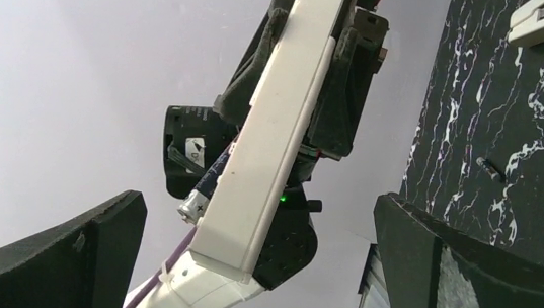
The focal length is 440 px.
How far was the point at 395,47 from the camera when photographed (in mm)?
722

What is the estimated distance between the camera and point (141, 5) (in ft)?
2.19

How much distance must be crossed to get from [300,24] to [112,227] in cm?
10.7

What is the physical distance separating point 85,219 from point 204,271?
0.26m

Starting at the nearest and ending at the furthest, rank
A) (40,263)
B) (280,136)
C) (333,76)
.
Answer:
(40,263), (280,136), (333,76)

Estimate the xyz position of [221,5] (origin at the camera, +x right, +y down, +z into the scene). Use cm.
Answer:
(-7.9, -23.1, 68.1)

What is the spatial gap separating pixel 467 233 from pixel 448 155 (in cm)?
12.5

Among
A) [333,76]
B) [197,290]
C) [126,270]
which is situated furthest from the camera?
[197,290]

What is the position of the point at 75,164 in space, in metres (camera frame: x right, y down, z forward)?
(-0.310, 0.017, 0.697)

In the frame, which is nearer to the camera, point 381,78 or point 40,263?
point 40,263

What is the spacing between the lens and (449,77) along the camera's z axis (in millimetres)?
654

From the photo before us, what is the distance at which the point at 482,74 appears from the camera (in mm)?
575

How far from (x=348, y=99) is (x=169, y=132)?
0.14 meters

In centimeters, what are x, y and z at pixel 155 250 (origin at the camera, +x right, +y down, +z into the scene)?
(-19.3, 16.0, 73.2)

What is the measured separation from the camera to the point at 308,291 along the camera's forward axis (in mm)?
787

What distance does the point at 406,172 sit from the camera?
0.73 metres

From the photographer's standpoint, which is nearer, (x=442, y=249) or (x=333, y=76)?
(x=442, y=249)

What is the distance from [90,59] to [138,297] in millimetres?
425

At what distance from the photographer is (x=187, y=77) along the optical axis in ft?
2.28

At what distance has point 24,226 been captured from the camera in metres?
0.70

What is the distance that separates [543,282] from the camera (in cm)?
7.0

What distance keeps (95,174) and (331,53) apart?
613mm

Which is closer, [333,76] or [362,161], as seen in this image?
[333,76]
